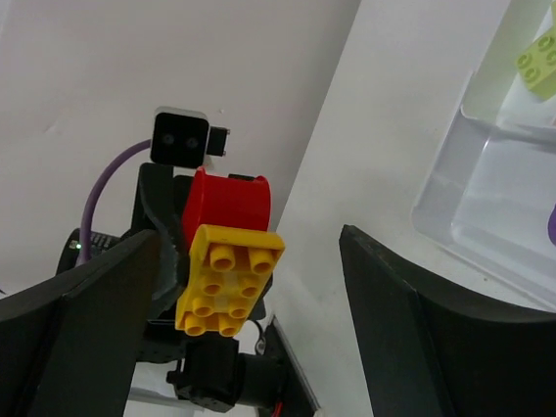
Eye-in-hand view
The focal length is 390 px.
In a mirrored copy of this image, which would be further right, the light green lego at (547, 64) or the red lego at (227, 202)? The red lego.
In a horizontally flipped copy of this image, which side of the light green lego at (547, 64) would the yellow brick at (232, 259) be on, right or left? Right.
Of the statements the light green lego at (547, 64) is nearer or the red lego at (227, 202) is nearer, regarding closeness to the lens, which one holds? The red lego is nearer.
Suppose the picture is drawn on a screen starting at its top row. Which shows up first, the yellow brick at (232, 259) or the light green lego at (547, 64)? The light green lego.
